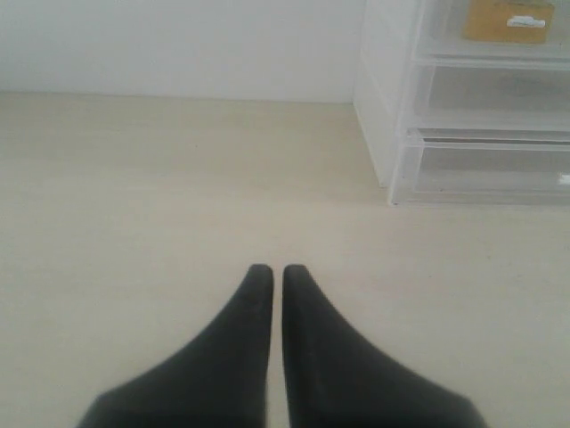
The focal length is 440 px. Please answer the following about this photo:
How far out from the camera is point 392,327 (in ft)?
1.084

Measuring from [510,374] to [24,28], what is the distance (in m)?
0.697

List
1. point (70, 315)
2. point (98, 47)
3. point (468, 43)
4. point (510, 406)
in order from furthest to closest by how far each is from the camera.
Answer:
point (98, 47) > point (468, 43) > point (70, 315) > point (510, 406)

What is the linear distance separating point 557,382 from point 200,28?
0.564 meters

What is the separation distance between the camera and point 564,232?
42.7 cm

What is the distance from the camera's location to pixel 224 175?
19.73 inches

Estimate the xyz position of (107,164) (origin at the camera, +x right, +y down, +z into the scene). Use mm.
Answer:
(-206, -35, 515)

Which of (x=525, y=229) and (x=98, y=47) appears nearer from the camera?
(x=525, y=229)

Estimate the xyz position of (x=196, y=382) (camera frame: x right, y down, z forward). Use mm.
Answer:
(-12, 26, 60)

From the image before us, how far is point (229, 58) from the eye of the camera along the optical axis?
0.641 m

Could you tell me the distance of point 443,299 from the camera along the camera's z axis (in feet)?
1.167

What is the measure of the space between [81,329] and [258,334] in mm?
295

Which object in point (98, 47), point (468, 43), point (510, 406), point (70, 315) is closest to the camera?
point (510, 406)

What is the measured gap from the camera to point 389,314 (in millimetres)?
341

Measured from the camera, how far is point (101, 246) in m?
0.398

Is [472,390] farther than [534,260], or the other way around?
[534,260]

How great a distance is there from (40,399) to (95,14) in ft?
1.657

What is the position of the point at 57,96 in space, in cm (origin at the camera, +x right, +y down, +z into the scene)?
(-34.4, -14.8, 67.4)

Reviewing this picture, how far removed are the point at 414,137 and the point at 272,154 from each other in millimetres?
183

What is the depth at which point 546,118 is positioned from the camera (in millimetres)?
431

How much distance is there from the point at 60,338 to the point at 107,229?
12.2 cm

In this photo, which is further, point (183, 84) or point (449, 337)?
point (183, 84)

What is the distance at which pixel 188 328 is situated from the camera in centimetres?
32.6
